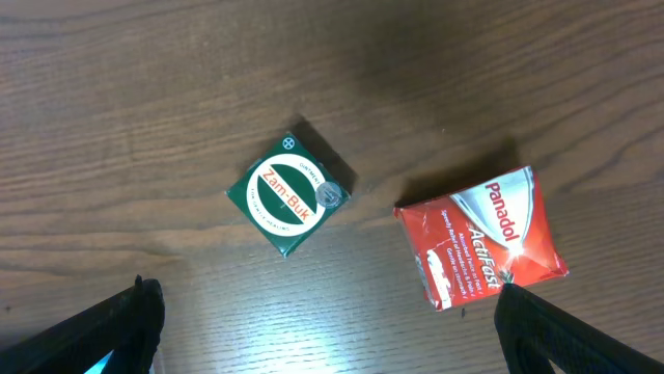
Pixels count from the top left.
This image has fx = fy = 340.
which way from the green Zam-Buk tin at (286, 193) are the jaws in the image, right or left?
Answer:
right
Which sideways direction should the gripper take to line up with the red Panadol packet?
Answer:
right
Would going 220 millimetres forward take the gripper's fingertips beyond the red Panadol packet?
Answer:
Yes
